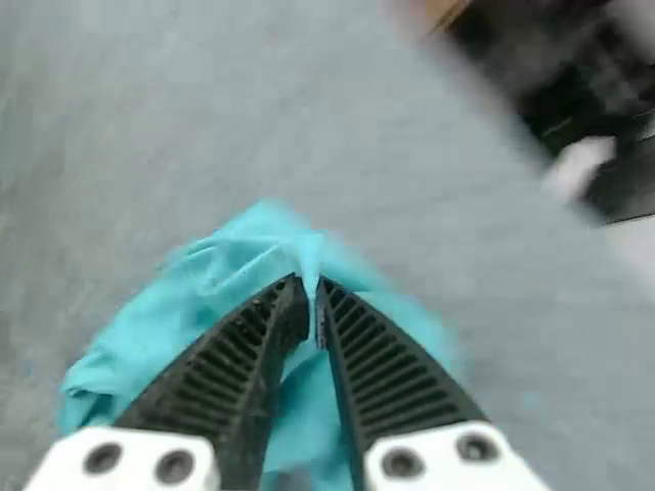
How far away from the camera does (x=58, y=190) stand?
23.9cm

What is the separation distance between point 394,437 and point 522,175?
0.974 ft

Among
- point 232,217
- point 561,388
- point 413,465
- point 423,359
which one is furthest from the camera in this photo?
point 561,388

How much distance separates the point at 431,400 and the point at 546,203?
290 millimetres

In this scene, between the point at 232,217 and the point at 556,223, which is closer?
the point at 232,217

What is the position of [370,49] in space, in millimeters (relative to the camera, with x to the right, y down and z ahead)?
(33, -128, 315)

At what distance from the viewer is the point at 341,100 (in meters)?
0.300

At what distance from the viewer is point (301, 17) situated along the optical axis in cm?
30.3

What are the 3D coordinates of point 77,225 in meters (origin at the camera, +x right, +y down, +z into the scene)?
(-0.125, -0.007, 0.238)

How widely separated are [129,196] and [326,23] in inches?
6.73

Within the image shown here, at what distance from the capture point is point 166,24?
27.3cm

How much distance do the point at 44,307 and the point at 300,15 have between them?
0.749 feet

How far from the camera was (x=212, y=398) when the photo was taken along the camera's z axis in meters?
0.091

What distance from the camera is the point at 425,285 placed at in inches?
11.56

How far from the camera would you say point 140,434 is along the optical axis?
0.079 meters

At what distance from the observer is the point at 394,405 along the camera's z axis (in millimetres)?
88

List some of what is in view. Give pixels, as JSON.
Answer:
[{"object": "shirt", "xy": [194, 307]}]

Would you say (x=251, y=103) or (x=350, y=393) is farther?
(x=251, y=103)
